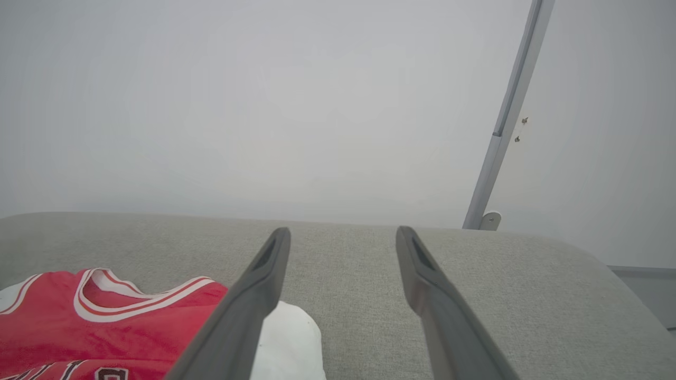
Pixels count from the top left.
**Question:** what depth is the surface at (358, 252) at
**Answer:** about 35.9 cm

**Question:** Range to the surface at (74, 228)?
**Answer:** about 41.5 cm

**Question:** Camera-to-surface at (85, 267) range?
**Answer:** about 33.4 cm

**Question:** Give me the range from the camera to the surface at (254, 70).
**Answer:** about 44.9 cm

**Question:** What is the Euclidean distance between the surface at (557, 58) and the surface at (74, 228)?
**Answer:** about 87.4 cm

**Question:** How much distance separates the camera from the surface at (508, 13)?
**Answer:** about 39.3 cm

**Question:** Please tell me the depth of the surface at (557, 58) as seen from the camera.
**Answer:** about 44.8 cm

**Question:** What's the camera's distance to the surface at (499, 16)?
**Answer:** about 39.5 cm

